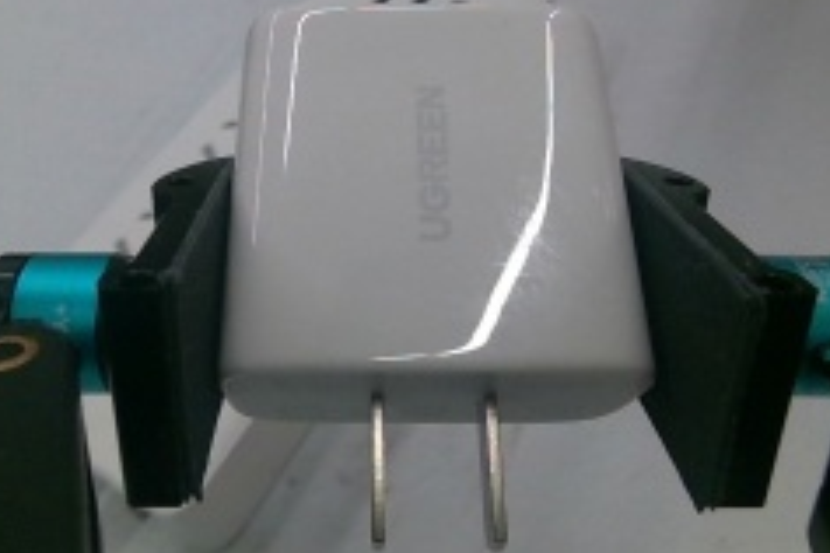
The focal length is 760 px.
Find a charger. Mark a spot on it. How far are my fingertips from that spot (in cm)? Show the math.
Where the fingertips would meet: at (419, 260), depth ≈ 11.4 cm
Charger: at (432, 299), depth ≈ 8.7 cm
Ahead = object depth - fingertip depth = 8.7 - 11.4 = -2.7 cm
Right of the fingertips ≈ -0.1 cm
Down from the fingertips ≈ 0.3 cm
Distance = √(ahead² + right² + down²) = √((-2.7)² + (-0.1)² + 0.3²) = 2.7 cm
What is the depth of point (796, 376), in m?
0.070
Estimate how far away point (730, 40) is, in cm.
27.4
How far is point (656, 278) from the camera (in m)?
0.087
